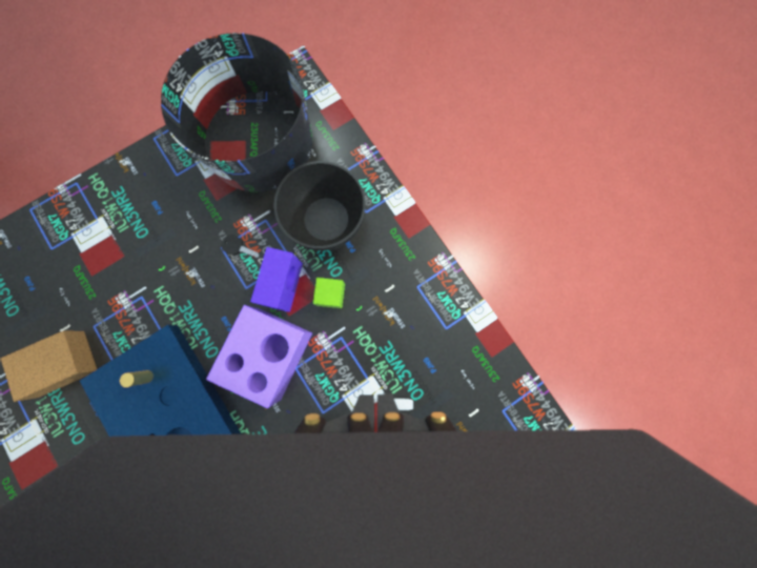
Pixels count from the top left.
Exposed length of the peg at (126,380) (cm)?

3.5

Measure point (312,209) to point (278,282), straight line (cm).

12.6

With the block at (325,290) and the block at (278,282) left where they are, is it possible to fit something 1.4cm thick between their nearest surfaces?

Yep.

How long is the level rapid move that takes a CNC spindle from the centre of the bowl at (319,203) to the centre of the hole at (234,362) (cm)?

20.8

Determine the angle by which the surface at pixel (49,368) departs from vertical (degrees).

90

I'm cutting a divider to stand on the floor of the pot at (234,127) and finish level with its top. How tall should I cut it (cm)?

9.2

